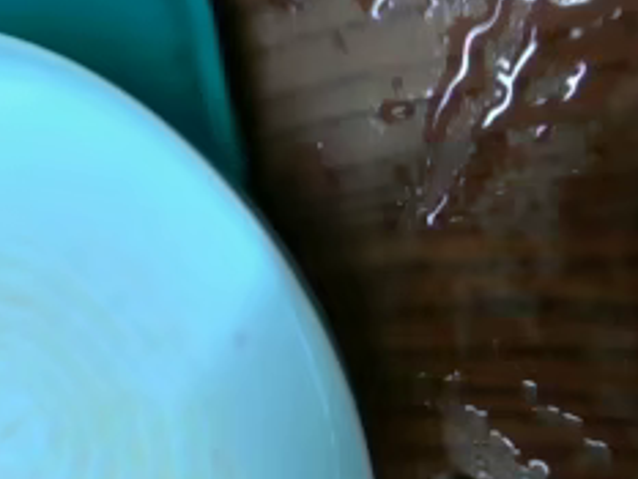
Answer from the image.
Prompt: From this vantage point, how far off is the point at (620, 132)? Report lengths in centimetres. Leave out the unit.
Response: 16.8

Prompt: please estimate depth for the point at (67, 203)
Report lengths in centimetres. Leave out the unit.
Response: 19.4

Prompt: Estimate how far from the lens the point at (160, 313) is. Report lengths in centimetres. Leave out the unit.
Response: 19.3

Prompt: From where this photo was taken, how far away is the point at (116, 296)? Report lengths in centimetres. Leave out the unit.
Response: 19.5

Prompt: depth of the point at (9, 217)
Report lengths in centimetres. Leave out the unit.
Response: 20.0

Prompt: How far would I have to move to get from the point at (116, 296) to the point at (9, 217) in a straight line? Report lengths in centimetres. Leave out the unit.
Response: 3.2

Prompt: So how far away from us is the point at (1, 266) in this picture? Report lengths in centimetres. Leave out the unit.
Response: 20.3

